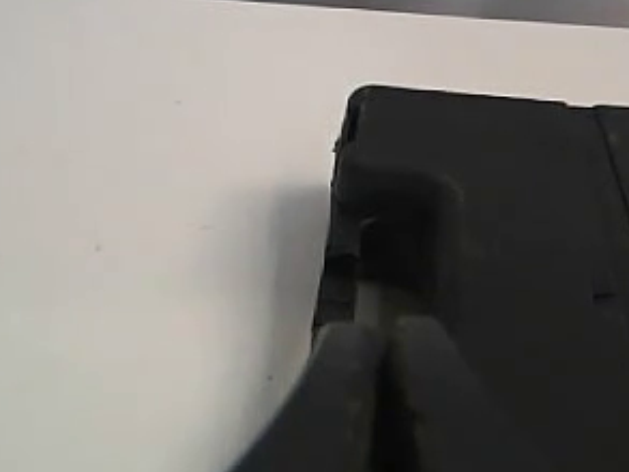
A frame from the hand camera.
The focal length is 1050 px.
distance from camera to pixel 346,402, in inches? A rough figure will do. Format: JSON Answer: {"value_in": 4}
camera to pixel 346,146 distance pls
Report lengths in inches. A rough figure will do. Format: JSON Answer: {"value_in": 17}
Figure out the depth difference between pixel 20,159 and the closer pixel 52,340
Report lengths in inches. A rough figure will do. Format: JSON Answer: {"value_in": 4}
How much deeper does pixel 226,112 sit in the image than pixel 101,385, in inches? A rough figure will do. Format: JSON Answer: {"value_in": 7}
